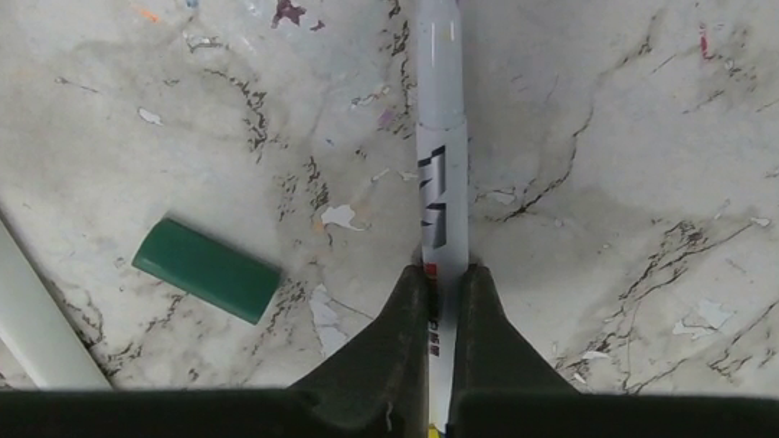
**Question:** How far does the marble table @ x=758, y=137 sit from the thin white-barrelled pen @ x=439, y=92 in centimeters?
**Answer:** 6.6 cm

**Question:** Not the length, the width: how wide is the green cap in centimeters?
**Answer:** 1.4 cm

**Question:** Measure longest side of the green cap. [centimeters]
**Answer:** 3.0 cm

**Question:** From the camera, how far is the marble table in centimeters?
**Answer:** 12.9 cm

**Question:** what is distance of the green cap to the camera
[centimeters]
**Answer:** 14.1 cm

